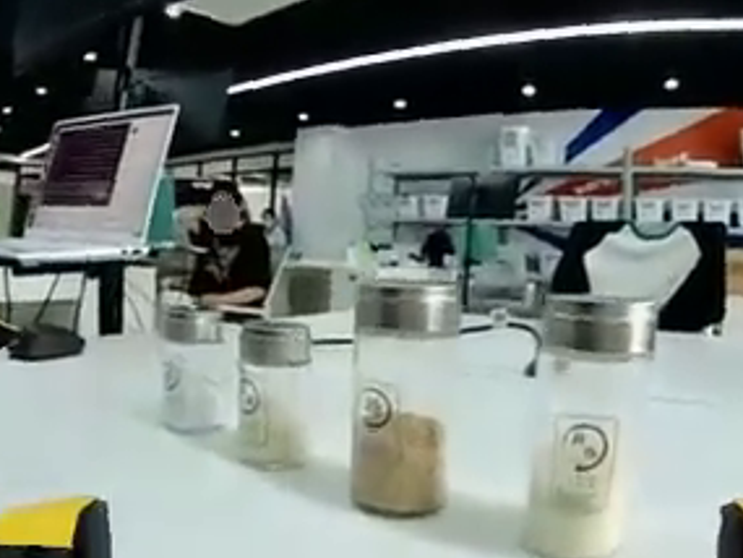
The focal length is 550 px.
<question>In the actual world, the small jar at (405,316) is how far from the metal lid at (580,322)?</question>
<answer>8.3 cm</answer>
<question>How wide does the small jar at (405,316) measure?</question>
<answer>4.5 cm</answer>
